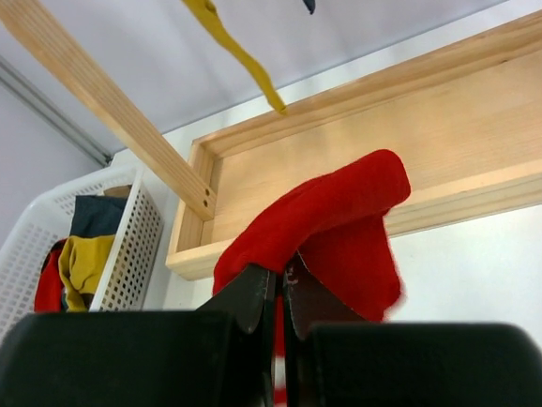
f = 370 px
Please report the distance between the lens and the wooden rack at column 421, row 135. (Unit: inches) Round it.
~18in
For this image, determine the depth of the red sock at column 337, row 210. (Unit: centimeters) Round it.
~13cm
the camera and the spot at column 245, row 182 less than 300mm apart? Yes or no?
No
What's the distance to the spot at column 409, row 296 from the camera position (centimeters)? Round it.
~36cm
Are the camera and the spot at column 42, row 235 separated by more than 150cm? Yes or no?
No
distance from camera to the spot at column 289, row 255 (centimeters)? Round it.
~11cm
